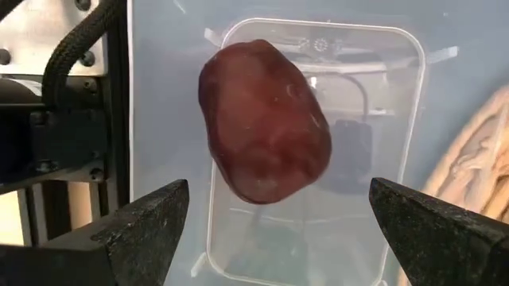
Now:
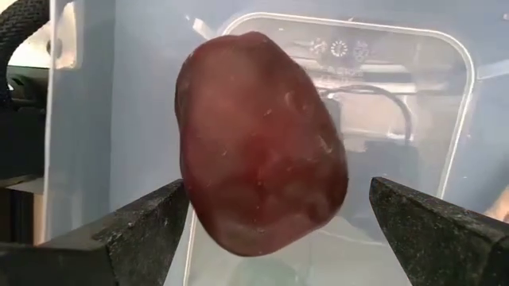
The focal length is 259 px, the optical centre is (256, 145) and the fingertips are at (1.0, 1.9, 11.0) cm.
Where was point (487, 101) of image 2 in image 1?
[435, 80]
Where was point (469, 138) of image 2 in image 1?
[424, 109]
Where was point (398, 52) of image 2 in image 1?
[366, 43]
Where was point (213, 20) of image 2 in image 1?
[218, 27]
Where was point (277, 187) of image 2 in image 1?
[283, 152]
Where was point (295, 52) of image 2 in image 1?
[285, 48]
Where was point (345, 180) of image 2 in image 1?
[329, 145]
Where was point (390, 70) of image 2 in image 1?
[360, 58]
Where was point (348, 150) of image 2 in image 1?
[330, 124]
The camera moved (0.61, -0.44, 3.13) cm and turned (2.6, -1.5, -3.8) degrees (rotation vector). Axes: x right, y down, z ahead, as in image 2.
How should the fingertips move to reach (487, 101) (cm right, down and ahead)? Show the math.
Match in image 1: (435, 80)
Lens distortion: small
With the camera's turn undone = (435, 80) rotated by (-2.6, 1.5, 3.8) degrees = (447, 104)
Parallax in x = 447 - 487 = -40 px
Pixels from centre = 447 - 256 = 191 px
Depth = (focal length * move right - pixels from centre * move ahead) / parallax = (259 * 0.61 - 191 * 3.13) / (-40) = (157.99 - 597.83) / (-40) = -439.84 / (-40) = 11.0 cm
Right of the camera ≈ 10.0 cm
Down from the camera ≈ -1.9 cm
Offset = (right, down, depth) - fingertips = (10.0, -1.9, 11.0) - (1.0, 1.9, 11.0) = (9.0, -3.8, 0.0) cm
Would closing now pinch that exact spot? no
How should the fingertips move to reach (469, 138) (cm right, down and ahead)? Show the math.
Match in image 1: (424, 109)
Lens distortion: small
With the camera's turn undone = (424, 109) rotated by (-2.6, 1.5, 3.8) degrees = (435, 132)
Parallax in x = 435 - 469 = -34 px
Pixels from centre = 435 - 256 = 179 px
Depth = (focal length * move right - pixels from centre * move ahead) / parallax = (259 * 0.61 - 179 * 3.13) / (-34) = (157.99 - 560.27) / (-34) = -402.28 / (-34) = 11.8 cm
Right of the camera ≈ 9.9 cm
Down from the camera ≈ -0.3 cm
Offset = (right, down, depth) - fingertips = (9.9, -0.3, 11.8) - (1.0, 1.9, 11.0) = (8.9, -2.2, 0.8) cm
Would closing now pinch that exact spot? no
